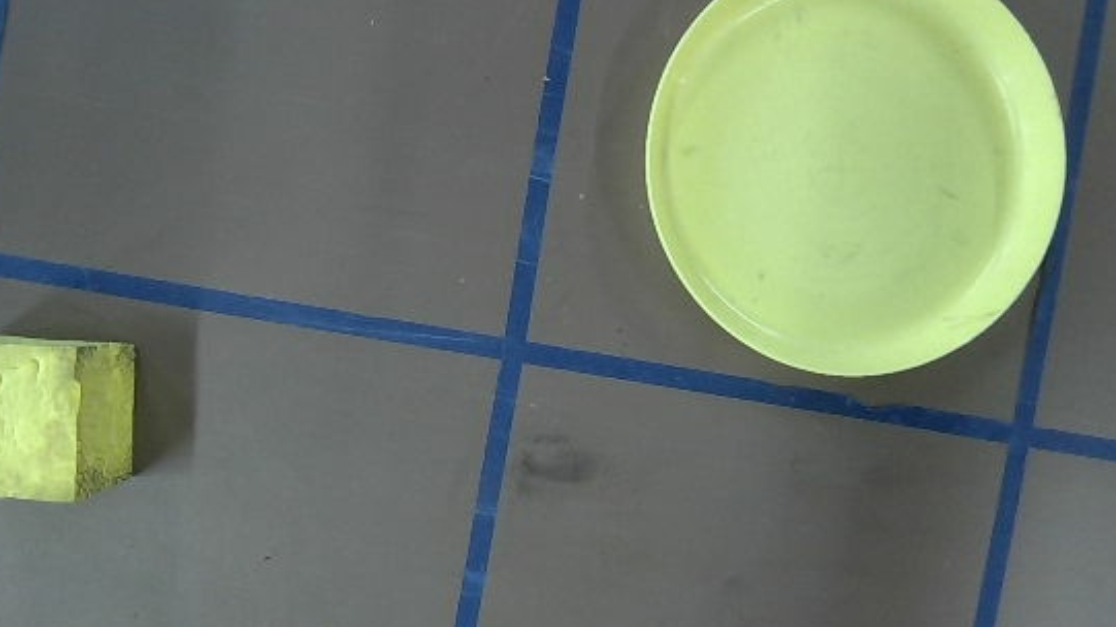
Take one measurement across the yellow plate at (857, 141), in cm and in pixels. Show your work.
Physical size ≈ 18.3 cm
Opposite edges: (646, 159), (1063, 159)
Size in the image = 1063 − 646 = 417 px
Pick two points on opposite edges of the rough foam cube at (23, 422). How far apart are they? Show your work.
Physical size ≈ 6.0 cm
Opposite edges: (20, 497), (28, 338)
Size in the image = √((28 − 20)² + (497 − 338)²) = 159 px
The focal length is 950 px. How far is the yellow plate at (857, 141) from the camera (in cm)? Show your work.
Distance = focal length × physical size / size in the image = 950 × 18.3 / 417 = 41.7 cm
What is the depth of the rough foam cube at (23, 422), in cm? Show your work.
Distance = focal length × physical size / size in the image = 950 × 6.0 / 159 = 35.8 cm
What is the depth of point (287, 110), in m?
0.415
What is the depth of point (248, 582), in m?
0.425
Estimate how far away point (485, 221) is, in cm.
42.1
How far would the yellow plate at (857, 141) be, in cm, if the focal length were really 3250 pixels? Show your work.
Distance = focal length × physical size / size in the image = 3250 × 18.3 / 417 = 142.6 cm
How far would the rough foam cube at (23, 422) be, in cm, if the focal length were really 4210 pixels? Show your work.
Distance = focal length × physical size / size in the image = 4210 × 6.0 / 159 = 158.9 cm
